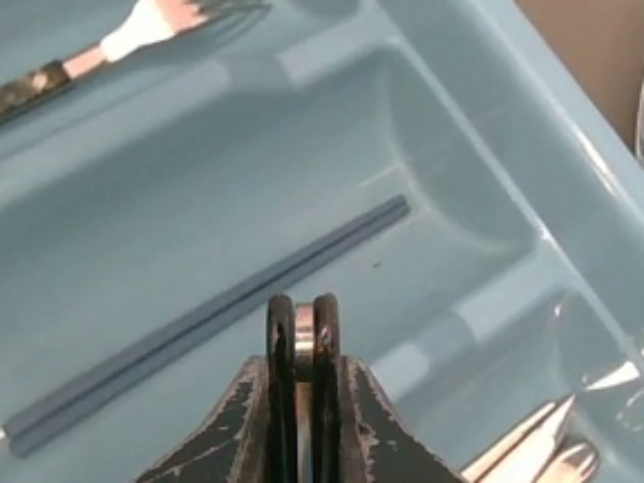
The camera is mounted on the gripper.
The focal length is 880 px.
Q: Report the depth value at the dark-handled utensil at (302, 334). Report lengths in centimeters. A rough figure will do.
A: 13cm
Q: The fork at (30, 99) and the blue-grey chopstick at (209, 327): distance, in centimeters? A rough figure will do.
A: 12cm
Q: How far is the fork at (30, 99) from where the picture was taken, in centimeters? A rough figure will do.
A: 36cm
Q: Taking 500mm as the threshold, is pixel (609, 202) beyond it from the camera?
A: nope
